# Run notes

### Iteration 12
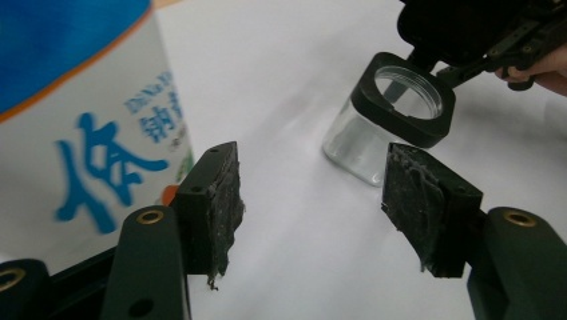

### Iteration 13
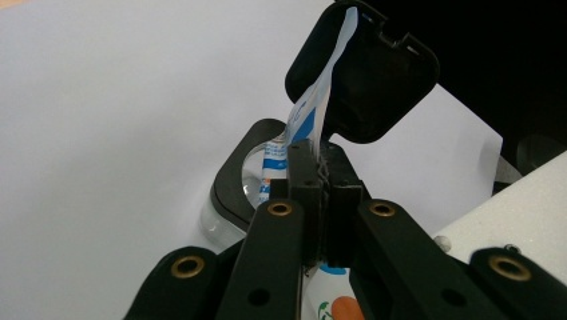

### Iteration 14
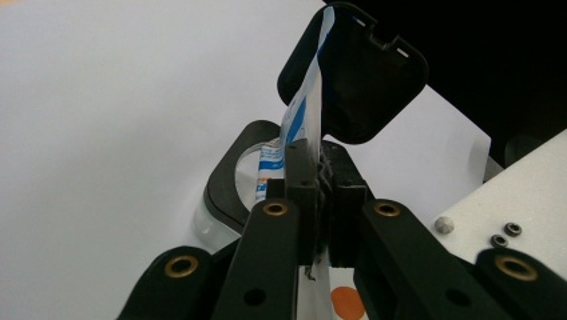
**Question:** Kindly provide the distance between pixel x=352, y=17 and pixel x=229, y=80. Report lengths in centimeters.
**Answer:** I'd say 18.1 cm.

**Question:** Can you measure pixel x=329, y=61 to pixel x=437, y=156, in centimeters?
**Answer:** I get 28.0 cm.

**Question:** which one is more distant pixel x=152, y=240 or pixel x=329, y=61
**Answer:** Pixel x=152, y=240 is deeper.

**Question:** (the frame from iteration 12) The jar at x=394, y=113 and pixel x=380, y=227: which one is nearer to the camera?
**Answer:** The jar at x=394, y=113, by the look of it.

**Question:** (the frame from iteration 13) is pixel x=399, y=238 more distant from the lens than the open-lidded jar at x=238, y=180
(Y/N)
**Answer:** N.

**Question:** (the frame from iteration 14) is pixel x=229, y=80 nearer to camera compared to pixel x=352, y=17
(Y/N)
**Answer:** N.

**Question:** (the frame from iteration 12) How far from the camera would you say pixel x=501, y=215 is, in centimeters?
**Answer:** Roughly 6.8 cm.

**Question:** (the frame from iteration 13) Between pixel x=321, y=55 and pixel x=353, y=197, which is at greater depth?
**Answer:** Pixel x=321, y=55 is deeper.

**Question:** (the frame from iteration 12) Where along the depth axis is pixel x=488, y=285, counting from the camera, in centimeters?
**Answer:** 6.4 cm or so.

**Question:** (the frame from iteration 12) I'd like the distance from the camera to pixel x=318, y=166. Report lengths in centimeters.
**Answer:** About 26.3 cm.

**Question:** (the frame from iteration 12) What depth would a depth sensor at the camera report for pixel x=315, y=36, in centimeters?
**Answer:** About 38.0 cm.

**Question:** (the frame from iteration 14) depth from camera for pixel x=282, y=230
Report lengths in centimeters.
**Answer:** The camera is 6.8 cm from pixel x=282, y=230.

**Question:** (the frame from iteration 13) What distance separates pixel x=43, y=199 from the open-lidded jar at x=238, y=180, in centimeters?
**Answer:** Around 14.4 cm.

